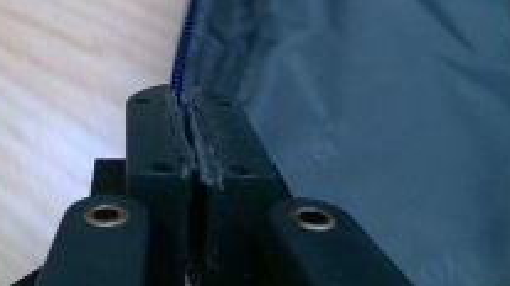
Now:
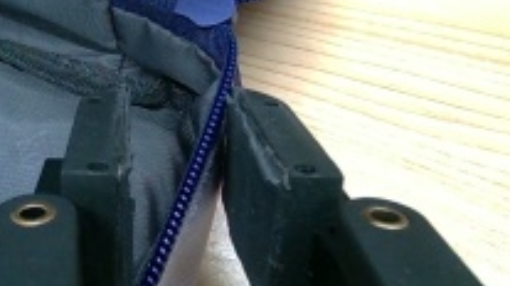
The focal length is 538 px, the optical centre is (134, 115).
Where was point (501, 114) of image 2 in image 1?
out of view
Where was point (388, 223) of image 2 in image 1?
on the gripper
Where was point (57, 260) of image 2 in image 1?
on the gripper
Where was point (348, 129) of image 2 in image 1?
out of view
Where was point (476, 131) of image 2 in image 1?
out of view
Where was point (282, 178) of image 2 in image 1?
on the gripper
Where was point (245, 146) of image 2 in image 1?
on the gripper
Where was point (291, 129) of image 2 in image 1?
on the gripper
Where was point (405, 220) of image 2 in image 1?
on the gripper
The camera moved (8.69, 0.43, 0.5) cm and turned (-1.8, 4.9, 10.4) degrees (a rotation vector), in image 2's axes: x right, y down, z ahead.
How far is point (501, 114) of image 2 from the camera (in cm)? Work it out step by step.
Match in image 1: out of view, so can't triangulate
Depth ~ 14.4 cm
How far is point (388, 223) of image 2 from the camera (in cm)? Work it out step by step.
Match in image 1: it moves with the camera, so can't triangulate
Depth ~ 6.9 cm
